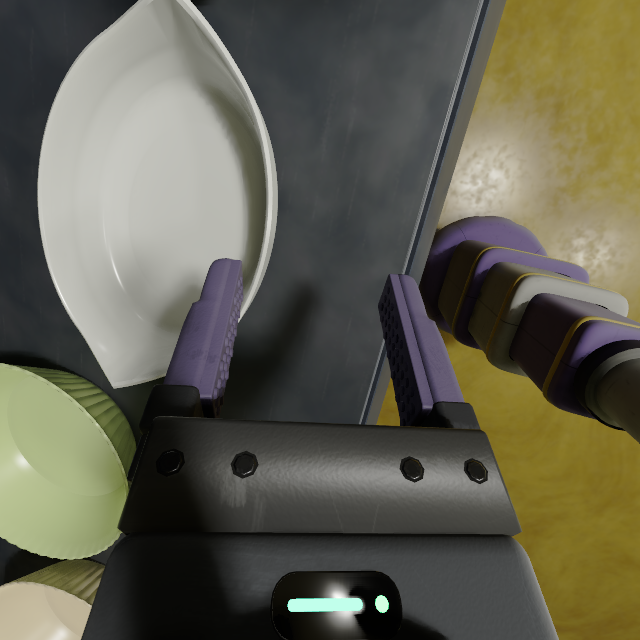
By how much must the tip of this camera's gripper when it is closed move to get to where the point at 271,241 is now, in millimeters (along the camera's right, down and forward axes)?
(-23, -26, 47)

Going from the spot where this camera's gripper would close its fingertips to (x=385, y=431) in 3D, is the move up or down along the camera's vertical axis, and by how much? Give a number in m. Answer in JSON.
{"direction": "down", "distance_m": 0.036}

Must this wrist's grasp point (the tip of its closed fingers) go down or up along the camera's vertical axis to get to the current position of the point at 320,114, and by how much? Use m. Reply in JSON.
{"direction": "up", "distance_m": 0.097}

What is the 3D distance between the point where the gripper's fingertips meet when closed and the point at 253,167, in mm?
102

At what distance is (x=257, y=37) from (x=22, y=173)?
0.18 m

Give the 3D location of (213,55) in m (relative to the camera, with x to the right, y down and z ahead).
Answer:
(-0.049, -0.121, 0.158)

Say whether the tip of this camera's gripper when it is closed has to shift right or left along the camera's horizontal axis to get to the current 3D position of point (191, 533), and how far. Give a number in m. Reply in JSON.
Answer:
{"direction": "left", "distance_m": 0.018}

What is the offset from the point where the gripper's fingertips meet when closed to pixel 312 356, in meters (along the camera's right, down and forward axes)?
(-0.003, 0.038, 0.098)

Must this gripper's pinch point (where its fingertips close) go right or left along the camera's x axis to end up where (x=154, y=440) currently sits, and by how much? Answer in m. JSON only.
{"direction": "left", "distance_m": 0.028}

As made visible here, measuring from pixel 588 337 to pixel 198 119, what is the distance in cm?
53.4

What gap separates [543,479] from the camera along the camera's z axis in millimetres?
1522

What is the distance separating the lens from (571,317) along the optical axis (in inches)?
20.38

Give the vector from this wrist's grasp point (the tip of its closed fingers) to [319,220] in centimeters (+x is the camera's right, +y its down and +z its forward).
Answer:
(0.2, -4.4, 7.3)

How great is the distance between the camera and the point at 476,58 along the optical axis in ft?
0.58

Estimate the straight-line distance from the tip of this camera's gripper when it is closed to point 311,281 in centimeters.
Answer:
8.5

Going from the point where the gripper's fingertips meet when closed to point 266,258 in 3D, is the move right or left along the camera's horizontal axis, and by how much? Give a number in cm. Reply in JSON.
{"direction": "left", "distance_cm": 2.5}

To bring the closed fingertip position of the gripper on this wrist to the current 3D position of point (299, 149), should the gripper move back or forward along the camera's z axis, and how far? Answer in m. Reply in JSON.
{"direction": "forward", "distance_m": 0.064}

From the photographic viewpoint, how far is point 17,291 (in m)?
0.26

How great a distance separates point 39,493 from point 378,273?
336 mm

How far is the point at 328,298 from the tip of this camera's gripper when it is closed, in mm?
85
